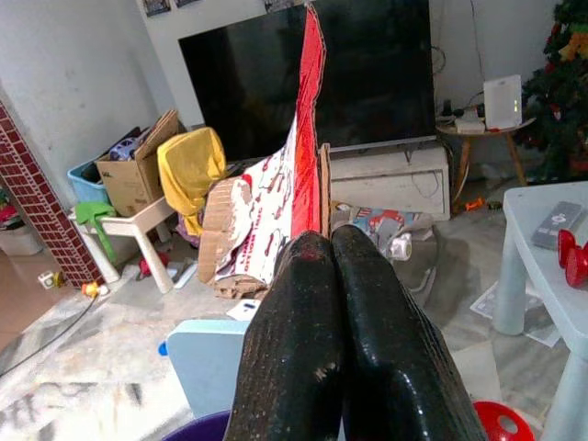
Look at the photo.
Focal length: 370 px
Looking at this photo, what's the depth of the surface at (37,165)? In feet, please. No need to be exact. 5
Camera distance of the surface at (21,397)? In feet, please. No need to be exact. 4
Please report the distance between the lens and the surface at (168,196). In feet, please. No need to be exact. 5
